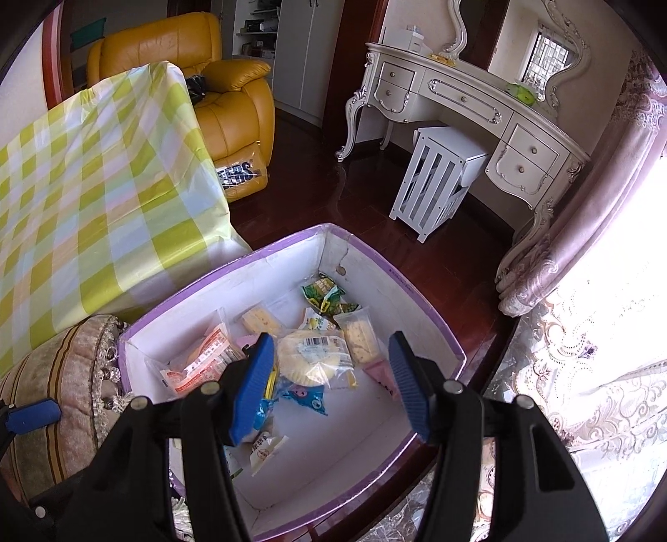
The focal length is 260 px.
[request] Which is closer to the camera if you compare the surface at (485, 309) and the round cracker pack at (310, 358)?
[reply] The round cracker pack at (310, 358)
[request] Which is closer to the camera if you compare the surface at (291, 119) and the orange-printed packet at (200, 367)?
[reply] The orange-printed packet at (200, 367)
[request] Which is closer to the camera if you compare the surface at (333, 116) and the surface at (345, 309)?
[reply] The surface at (345, 309)
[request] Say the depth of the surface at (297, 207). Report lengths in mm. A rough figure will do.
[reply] 1215 millimetres
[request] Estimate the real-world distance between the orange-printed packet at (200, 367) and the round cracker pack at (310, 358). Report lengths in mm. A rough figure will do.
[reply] 126 millimetres
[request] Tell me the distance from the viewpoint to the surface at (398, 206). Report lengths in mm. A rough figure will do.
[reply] 1178 millimetres
